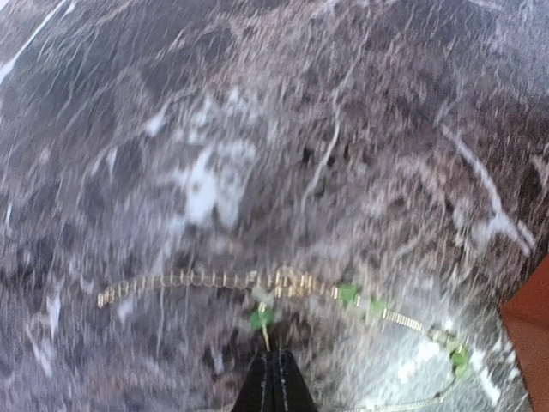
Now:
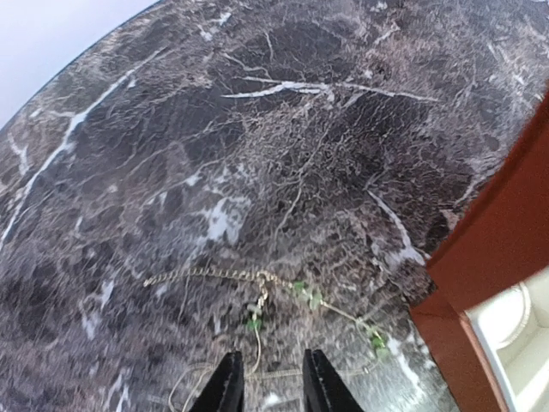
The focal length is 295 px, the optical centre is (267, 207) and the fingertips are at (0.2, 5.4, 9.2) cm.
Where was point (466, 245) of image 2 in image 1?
out of view
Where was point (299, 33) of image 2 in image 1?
out of view
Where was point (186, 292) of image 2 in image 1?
[162, 312]
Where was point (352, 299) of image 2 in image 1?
[428, 303]
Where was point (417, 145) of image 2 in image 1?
[491, 64]
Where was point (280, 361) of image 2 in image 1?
[320, 404]
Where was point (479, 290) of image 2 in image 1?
out of view
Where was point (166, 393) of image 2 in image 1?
out of view
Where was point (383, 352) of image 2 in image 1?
[465, 370]
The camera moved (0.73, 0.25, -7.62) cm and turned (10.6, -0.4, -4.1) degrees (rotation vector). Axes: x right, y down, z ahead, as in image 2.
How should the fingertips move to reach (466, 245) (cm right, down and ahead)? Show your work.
Same point in image 1: out of view, so can't triangulate
Depth by eye ≈ 8.0 cm
Right of the camera ≈ 6.4 cm
Down from the camera ≈ 1.2 cm
Offset = (right, down, depth) - fingertips = (6.4, 1.2, 8.0) - (0.2, 5.4, 9.2) = (6.2, -4.2, -1.2) cm
Between the fingers? no
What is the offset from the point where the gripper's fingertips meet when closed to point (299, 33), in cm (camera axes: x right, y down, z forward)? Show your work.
Same point in image 1: out of view, so can't triangulate
Depth by eye ≈ 22.2 cm
Right of the camera ≈ 2.8 cm
Down from the camera ≈ -14.8 cm
Offset = (right, down, depth) - fingertips = (2.8, -14.8, 22.2) - (0.2, 5.4, 9.2) = (2.6, -20.2, 13.0) cm
Between the fingers? no
